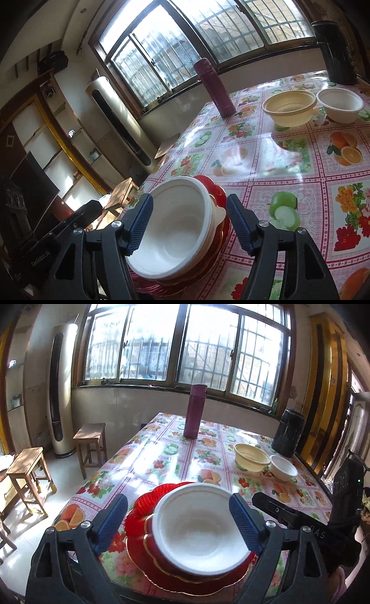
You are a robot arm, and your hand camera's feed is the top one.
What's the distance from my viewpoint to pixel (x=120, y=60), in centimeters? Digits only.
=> 161.6
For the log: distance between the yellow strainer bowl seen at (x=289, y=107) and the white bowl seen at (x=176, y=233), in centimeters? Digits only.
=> 40.7
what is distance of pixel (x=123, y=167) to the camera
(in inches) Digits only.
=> 79.9
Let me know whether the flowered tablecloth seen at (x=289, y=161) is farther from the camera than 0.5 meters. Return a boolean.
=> false
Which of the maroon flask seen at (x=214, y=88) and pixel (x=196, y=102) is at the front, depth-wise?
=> maroon flask seen at (x=214, y=88)
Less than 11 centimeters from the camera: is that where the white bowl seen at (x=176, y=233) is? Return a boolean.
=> false
